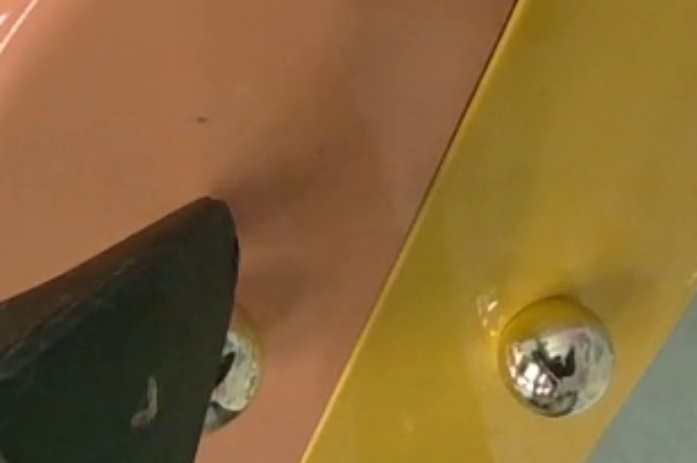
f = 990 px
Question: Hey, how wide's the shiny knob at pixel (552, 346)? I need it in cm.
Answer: Around 2.2 cm

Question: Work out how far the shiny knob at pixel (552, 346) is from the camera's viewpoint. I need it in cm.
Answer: Around 18.6 cm

